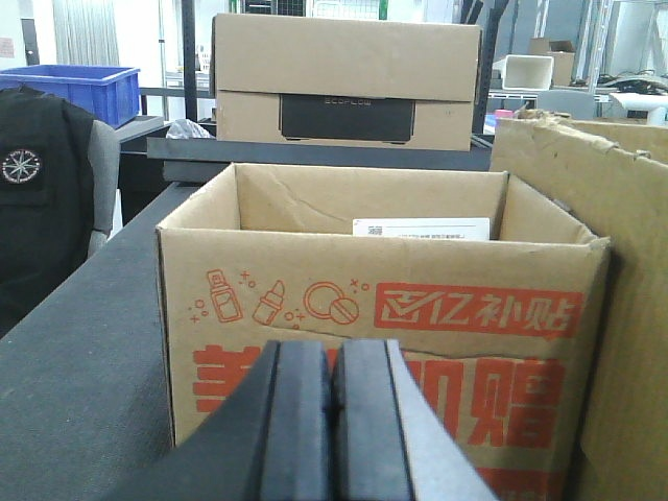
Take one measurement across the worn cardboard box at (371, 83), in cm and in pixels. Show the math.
Real span ~ 46.0 cm
Endpoints: (216, 76), (474, 88)
Span in the image = sqrt((474 - 216)**2 + (88 - 76)**2) = 258 px
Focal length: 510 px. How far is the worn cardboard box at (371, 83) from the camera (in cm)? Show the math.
Distance = focal length * real span / span in the image = 510 * 46.0 / 258 = 90.9 cm
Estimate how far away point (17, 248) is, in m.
0.988
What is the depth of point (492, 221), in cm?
37.7
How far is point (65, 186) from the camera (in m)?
1.024
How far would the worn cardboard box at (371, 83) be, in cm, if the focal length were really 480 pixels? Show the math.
Distance = focal length * real span / span in the image = 480 * 46.0 / 258 = 85.6 cm
